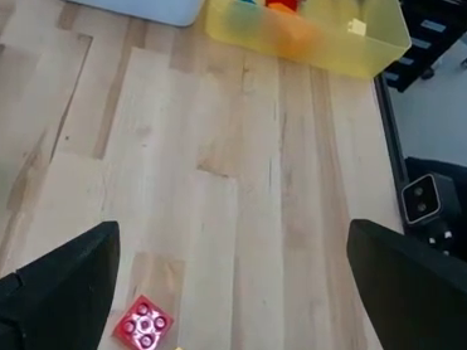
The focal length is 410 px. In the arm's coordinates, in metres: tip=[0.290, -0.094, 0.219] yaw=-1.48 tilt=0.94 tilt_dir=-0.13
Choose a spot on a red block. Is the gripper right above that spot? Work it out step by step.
Red block: at (142, 326)
Spot straight below the gripper: (130, 348)
Error right in the image ≈ 0.007 m
Error up in the image ≈ 0.014 m
Image right, in the arm's axes = (cos(yaw), sin(yaw)) = (cos(-1.48), sin(-1.48)) = (0.091, -0.996)
Image up, in the arm's axes = (-sin(yaw), cos(yaw)) = (0.996, 0.091)
Move = error right × image right + error up × image up = 0.007 × (0.091, -0.996) + 0.014 × (0.996, 0.091) = (0.015, -0.006) m
Goal = tip + move = (0.290, -0.094) + (0.015, -0.006) = (0.305, -0.100) m
Distance to move = √(0.015² + (-0.006)²) = 0.016 m
Lined up (within 0.02 m)? 0.016 < 0.02, so yes
